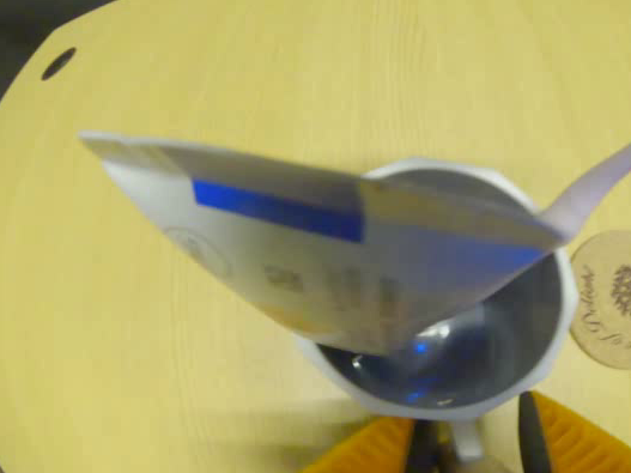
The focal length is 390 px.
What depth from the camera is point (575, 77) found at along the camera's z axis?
0.235 metres

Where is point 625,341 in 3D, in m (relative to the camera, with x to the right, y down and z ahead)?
(0.174, 0.074, 0.161)

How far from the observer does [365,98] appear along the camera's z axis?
0.249 m

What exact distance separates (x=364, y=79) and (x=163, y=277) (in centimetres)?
19.9

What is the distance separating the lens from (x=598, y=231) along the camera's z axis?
7.41 inches

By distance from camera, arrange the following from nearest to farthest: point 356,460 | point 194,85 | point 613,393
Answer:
point 356,460 → point 613,393 → point 194,85

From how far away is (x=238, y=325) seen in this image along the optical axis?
205 mm

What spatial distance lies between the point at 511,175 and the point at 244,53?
0.240 metres

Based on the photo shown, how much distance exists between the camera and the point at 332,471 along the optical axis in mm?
91

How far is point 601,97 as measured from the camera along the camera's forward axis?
0.736 feet

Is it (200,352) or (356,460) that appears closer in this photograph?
(356,460)

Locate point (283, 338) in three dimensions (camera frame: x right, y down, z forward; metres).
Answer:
(-0.020, 0.060, 0.199)

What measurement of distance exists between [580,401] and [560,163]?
0.175m

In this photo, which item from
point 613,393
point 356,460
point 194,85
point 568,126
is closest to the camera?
point 356,460

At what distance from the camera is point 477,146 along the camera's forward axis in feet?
0.730

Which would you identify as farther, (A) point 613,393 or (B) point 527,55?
(B) point 527,55

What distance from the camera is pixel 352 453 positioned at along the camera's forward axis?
10.1 cm

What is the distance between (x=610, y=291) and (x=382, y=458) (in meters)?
0.178

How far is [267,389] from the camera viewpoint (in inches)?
7.50

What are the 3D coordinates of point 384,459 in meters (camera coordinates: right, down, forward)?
(0.014, 0.074, 0.095)

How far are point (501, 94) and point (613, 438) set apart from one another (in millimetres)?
256

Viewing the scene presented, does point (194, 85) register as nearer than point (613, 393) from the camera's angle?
No

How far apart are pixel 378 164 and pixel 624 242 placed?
0.551ft
